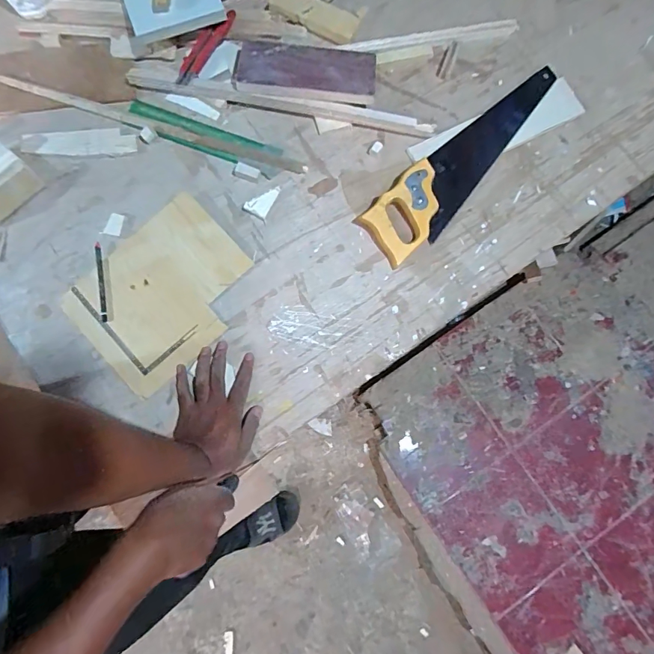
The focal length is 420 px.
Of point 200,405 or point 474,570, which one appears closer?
point 200,405

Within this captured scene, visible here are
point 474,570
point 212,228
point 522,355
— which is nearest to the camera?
point 212,228

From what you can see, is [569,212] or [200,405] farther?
[569,212]

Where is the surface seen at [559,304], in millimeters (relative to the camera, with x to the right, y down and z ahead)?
(703, -67, 1261)

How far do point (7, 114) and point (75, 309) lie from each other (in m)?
0.35

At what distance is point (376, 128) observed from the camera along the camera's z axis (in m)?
0.67

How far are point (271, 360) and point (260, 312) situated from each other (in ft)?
0.24

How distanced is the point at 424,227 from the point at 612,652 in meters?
1.22

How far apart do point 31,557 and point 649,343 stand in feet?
4.96

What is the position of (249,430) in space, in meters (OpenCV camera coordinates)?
(-0.105, 0.141, 0.566)

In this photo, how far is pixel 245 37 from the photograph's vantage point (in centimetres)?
67.7

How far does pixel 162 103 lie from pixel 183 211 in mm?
199

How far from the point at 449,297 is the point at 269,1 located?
0.57m

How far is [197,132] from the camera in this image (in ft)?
2.18

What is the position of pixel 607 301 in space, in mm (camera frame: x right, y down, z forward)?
(852, -78, 1264)

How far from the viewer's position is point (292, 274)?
62.9 cm

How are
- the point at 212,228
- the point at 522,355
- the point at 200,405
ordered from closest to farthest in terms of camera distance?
the point at 200,405 → the point at 212,228 → the point at 522,355

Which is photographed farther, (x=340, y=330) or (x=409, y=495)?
(x=409, y=495)

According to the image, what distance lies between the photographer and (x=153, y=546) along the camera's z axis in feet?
1.30

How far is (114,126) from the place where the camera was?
26.09 inches

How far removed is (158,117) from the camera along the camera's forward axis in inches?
26.40

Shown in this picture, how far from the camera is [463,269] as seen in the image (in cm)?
63.5

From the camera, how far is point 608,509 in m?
1.14
